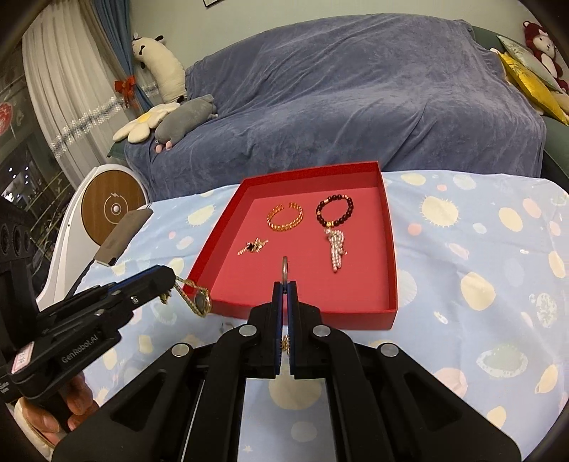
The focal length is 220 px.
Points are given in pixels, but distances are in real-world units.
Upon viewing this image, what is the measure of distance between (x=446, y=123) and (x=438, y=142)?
0.282 feet

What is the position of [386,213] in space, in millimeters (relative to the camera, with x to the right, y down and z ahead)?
(122, -21, 242)

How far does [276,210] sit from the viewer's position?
370 millimetres

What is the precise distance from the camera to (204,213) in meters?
0.440

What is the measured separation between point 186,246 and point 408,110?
2.651 ft

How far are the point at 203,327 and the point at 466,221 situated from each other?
39.3 cm

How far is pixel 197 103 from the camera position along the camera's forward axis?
1.102 metres

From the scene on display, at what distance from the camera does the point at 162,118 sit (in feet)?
3.400

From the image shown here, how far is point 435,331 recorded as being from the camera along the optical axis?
0.167 meters

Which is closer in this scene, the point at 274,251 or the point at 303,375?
the point at 303,375

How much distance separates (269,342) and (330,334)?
2.4 centimetres

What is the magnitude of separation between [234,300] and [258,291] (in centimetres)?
3.5

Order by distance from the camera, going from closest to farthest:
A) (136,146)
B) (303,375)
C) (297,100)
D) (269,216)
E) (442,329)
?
(303,375) < (442,329) < (269,216) < (297,100) < (136,146)

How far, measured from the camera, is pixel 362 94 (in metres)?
0.748

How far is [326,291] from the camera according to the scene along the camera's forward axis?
0.243 metres

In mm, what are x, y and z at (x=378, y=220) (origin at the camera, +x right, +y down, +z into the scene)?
(132, -15, 289)

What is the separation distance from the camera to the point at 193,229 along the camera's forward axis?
16.35 inches

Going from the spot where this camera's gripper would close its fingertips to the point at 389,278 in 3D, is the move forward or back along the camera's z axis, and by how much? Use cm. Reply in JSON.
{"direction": "forward", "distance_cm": 8.5}

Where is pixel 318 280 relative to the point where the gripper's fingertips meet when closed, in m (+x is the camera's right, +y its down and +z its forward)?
(0.039, 0.023, 0.127)

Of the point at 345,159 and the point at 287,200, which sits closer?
the point at 287,200

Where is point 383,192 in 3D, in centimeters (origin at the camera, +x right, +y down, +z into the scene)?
(12.8, -4.9, 26.1)

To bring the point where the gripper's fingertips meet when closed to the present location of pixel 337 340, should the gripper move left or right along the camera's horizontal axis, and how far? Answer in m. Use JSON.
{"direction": "right", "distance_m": 0.018}

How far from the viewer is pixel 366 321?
17.6 cm

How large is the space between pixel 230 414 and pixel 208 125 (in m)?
1.253

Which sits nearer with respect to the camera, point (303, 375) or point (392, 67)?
point (303, 375)

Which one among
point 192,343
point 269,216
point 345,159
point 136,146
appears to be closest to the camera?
point 192,343

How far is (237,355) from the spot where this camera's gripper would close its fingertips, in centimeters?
6.7
